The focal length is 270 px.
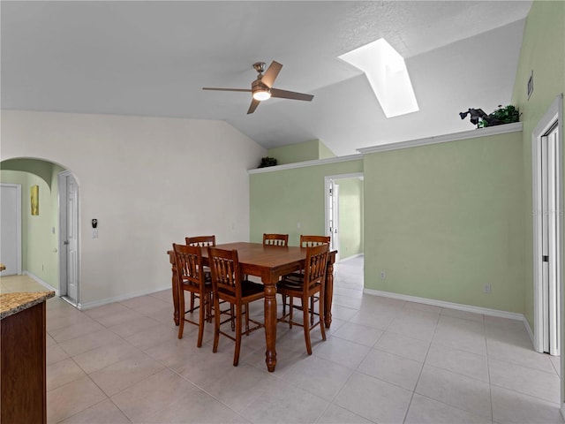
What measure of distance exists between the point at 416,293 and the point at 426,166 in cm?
183

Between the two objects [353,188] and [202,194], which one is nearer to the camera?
[202,194]

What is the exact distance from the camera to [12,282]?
5113 millimetres

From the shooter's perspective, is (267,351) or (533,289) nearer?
(267,351)

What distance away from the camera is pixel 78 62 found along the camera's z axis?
2.70 metres

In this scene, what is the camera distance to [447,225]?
3.74 meters

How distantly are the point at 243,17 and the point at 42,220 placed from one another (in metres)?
5.08

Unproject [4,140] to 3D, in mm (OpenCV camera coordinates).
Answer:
(-3331, -863, 3295)

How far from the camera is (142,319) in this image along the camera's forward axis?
11.2ft

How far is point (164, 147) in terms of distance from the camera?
4.76m

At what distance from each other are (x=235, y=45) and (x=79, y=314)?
3.90 meters

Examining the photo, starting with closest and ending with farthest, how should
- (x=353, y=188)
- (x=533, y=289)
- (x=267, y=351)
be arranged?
1. (x=267, y=351)
2. (x=533, y=289)
3. (x=353, y=188)

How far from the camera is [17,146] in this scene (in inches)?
133

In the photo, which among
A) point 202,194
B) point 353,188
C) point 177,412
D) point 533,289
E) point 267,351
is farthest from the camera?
point 353,188

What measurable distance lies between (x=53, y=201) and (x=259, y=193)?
375cm

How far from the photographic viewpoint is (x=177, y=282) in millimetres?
3129

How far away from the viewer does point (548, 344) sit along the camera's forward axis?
2.50m

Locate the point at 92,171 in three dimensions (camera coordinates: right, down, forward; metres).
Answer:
(-2.74, -0.58, 3.96)

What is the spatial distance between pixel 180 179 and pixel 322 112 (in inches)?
116

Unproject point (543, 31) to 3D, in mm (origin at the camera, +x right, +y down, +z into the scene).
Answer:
(2208, -1528, 2324)

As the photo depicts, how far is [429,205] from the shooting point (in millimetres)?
3863

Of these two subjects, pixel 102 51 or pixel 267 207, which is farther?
pixel 267 207

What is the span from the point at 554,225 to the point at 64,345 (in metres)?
4.78
